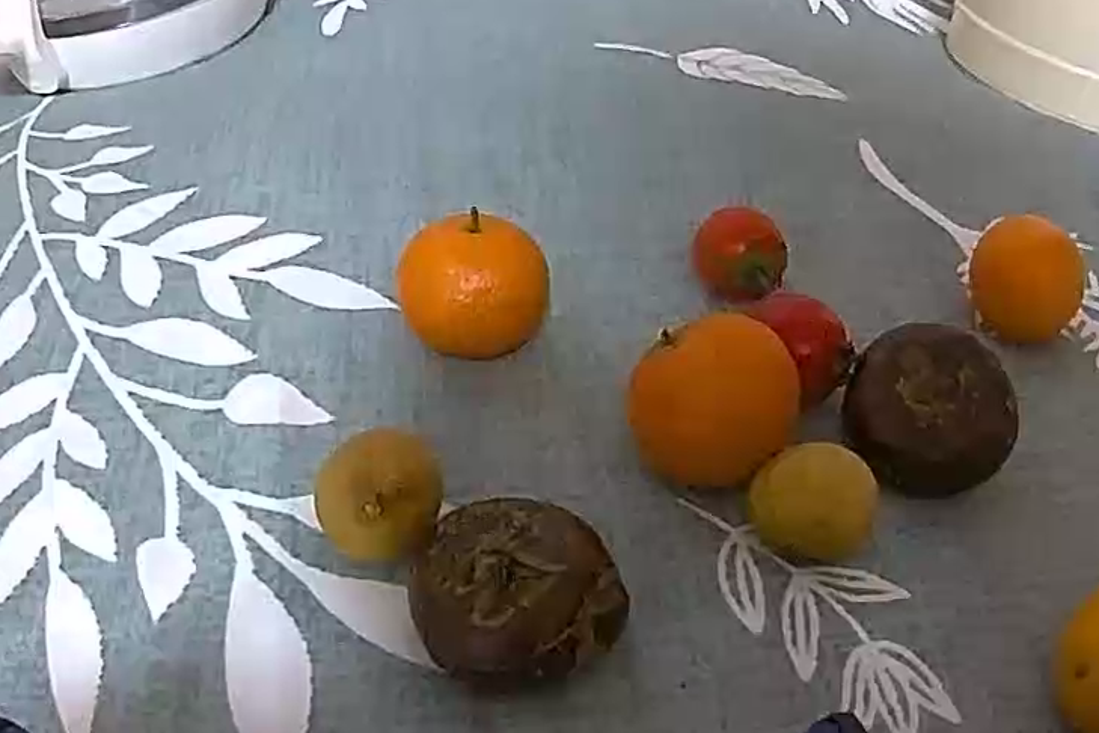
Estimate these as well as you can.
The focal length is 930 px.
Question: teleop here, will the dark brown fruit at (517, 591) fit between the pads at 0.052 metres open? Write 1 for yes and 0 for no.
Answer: 1

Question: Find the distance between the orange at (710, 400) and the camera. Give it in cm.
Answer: About 19.0 centimetres

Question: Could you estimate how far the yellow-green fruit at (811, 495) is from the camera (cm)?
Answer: About 18.1 centimetres

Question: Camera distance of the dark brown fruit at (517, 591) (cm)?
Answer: About 16.6 centimetres

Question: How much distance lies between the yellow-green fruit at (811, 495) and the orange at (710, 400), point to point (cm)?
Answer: About 3.0 centimetres

